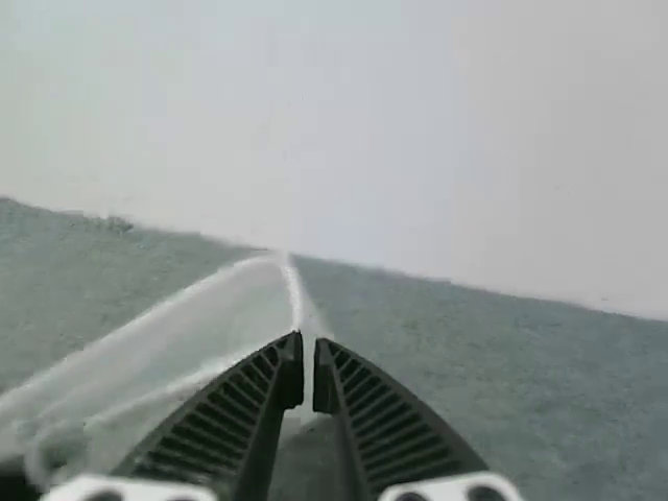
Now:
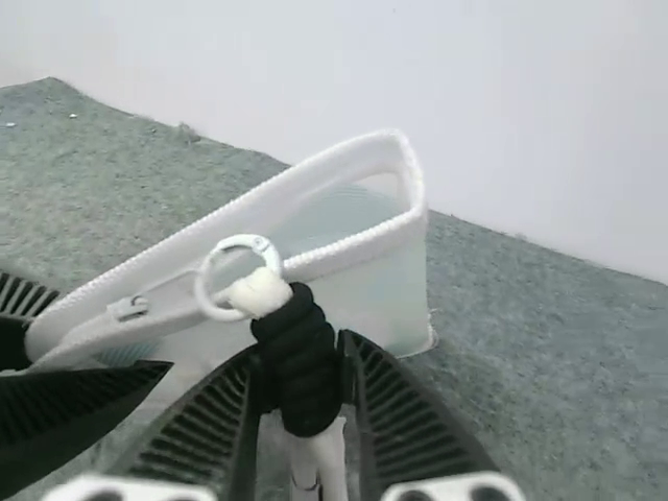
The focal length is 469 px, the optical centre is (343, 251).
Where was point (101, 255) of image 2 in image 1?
[28, 349]
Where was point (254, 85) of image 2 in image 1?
[182, 172]
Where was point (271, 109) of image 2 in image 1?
[201, 192]
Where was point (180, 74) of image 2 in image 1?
[108, 169]
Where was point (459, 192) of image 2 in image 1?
[386, 251]
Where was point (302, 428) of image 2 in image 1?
moved
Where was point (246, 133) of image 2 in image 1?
[178, 217]
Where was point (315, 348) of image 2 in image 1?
moved
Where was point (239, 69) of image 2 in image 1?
[166, 159]
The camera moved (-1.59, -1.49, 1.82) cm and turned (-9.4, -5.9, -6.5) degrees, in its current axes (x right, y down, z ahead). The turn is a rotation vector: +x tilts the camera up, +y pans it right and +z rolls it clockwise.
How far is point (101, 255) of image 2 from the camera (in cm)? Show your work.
Same point in image 1: (28, 349)
Lens distortion: small
Corrected for the turn = (28, 349) rotated by (9.4, 5.9, 6.5) degrees = (93, 237)
Parallax in y = 237 − 255 = -18 px
Pixels from centre = 237 − 251 = -14 px
Depth = (focal length × move down − pixels from centre × move ahead) ÷ parallax = (469 × (-1.49) − (-14) × 1.82) ÷ (-18) = (-698.81 − (-25.48)) ÷ (-18) = -673.33 ÷ (-18) = 37.4 cm
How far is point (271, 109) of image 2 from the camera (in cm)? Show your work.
Same point in image 1: (201, 192)
Lens distortion: small
Corrected for the turn = (201, 192) rotated by (9.4, 5.9, 6.5) degrees = (260, 101)
Parallax in x = 260 − 271 = -11 px
Pixels from centre = 260 − 343 = -83 px
Depth = (focal length × move right − pixels from centre × move ahead) ÷ parallax = (469 × (-1.59) − (-83) × 1.82) ÷ (-11) = (-745.71 − (-151.06)) ÷ (-11) = -594.65 ÷ (-11) = 54.1 cm
